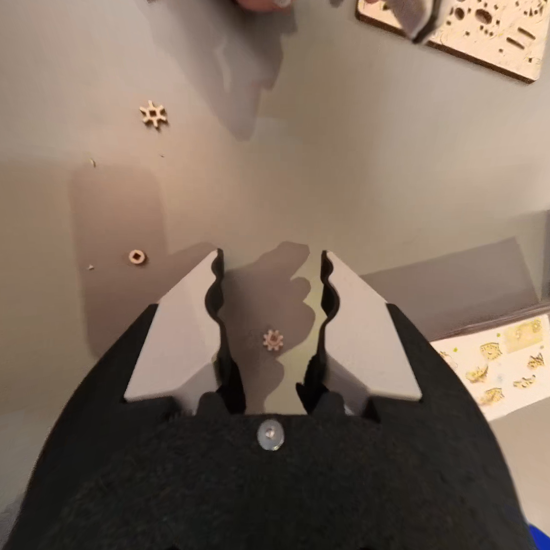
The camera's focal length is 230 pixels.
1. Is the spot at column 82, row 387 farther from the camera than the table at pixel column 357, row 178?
No.
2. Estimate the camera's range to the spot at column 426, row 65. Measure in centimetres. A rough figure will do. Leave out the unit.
18
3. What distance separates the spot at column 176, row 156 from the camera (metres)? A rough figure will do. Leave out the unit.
0.15
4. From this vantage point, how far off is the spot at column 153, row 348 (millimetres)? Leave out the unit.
73
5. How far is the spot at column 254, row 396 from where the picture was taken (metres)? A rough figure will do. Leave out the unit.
0.17
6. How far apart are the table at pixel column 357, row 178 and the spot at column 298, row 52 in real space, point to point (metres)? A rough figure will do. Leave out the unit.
0.09
